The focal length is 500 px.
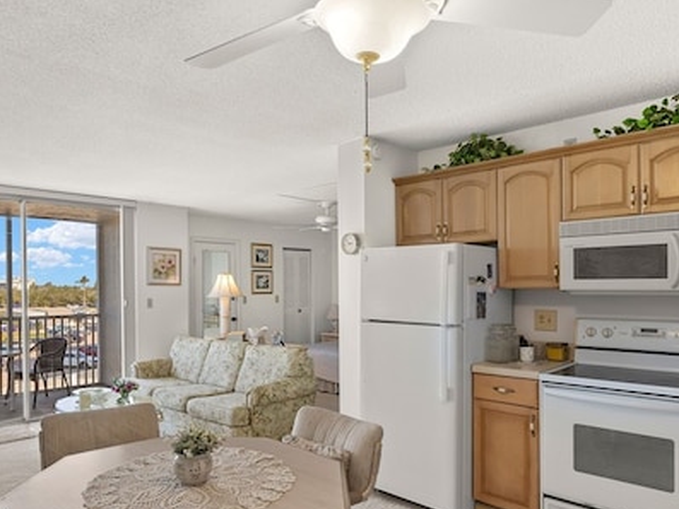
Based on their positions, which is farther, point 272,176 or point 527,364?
point 272,176

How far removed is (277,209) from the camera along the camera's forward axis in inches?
260

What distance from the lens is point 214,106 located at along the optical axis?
286 centimetres

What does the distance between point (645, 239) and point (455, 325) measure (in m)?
1.05

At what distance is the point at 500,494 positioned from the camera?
2.90 metres

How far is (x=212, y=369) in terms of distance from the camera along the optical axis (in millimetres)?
4830

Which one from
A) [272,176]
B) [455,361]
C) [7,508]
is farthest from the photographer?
[272,176]

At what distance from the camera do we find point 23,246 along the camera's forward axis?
4.93 meters

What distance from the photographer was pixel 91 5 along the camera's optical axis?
1.82 metres

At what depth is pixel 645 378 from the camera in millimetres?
2687

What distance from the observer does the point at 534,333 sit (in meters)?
3.42

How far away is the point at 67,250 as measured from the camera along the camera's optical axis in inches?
222

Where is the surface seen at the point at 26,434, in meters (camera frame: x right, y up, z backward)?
(-2.98, -1.72, -4.40)

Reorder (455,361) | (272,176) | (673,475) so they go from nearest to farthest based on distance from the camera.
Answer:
(673,475), (455,361), (272,176)

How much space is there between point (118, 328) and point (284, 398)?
274cm

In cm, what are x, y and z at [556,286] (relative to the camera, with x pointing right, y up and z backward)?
(127, -20, -307)

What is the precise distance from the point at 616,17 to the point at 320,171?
2745 mm

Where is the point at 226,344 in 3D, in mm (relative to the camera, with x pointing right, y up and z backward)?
(-1160, -921, -4955)

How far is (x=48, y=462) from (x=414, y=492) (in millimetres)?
2109

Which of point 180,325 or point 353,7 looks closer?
point 353,7

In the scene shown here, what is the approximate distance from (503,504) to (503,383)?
71 centimetres

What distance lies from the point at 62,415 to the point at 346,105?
2181 mm

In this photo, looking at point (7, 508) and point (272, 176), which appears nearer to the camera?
point (7, 508)
